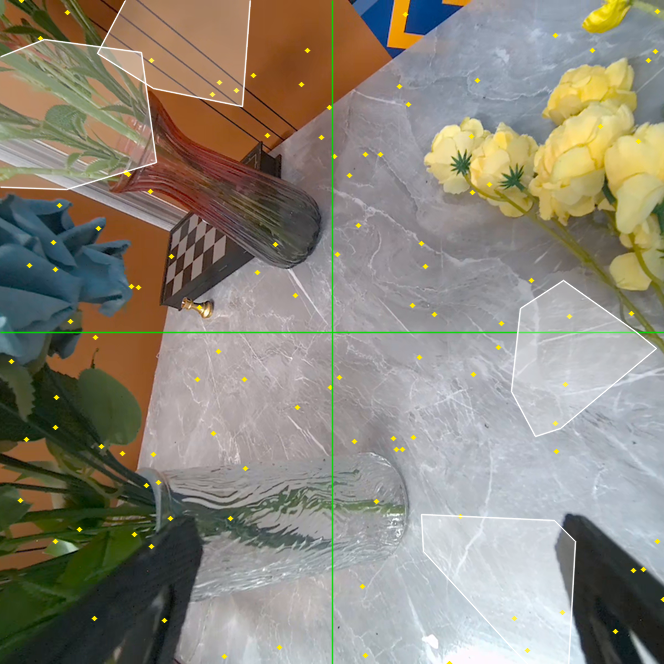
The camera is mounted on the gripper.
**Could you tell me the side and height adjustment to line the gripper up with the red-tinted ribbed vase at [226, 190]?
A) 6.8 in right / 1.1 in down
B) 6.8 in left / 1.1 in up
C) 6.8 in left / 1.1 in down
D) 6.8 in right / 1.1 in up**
B

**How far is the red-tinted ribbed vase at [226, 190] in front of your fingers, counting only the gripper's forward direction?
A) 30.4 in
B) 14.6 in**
B

